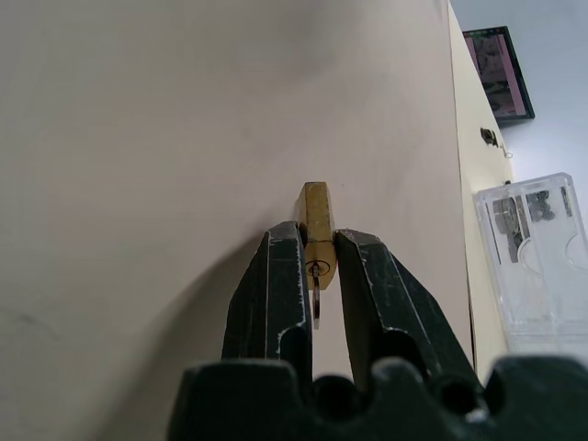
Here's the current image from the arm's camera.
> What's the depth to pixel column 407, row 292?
Approx. 69 millimeters.
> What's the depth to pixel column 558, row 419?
Approx. 46 millimeters.
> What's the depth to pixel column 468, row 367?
Approx. 60 millimeters.
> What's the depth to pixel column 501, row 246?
Approx. 403 millimeters.
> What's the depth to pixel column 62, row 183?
Approx. 76 millimeters.
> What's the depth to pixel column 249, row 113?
Approx. 127 millimeters.
